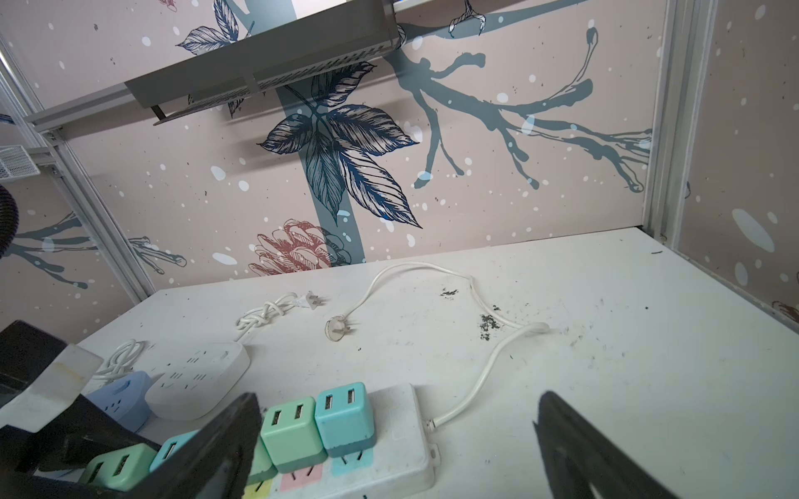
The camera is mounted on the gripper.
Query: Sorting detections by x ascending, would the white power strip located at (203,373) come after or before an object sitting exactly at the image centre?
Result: before
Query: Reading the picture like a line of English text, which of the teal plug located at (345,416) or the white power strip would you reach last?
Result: the teal plug
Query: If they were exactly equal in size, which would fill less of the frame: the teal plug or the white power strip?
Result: the white power strip
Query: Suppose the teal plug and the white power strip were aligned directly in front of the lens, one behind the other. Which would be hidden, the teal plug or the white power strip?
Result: the white power strip
